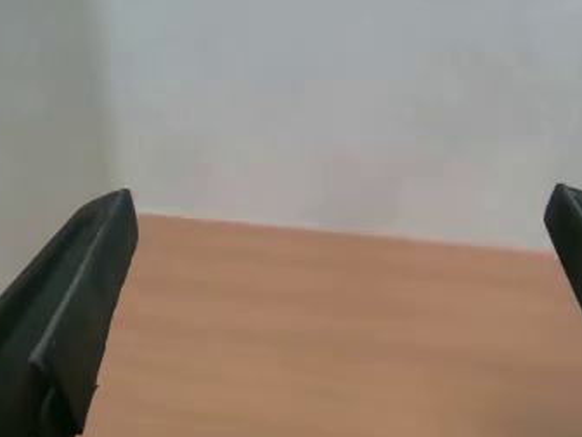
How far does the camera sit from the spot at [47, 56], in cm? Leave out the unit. 78.6
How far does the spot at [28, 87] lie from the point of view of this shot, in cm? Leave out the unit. 75.6
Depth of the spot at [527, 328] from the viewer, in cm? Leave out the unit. 76.1
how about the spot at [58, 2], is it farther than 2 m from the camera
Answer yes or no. no
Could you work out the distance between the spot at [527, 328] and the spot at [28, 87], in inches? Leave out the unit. 29.3
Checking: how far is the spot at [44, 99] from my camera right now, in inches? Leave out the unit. 31.1
